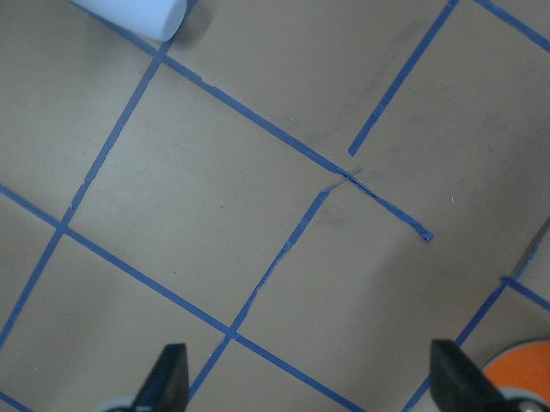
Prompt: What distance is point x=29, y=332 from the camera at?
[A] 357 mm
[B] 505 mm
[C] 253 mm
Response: B

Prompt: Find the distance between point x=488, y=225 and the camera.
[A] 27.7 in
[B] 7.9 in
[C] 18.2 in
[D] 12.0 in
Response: C

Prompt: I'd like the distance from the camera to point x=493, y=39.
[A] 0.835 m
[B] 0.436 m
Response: B

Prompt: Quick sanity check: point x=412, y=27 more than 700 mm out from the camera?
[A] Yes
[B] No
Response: B

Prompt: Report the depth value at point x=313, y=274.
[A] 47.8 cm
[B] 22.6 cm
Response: A

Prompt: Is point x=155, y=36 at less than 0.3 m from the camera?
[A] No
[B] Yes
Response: A

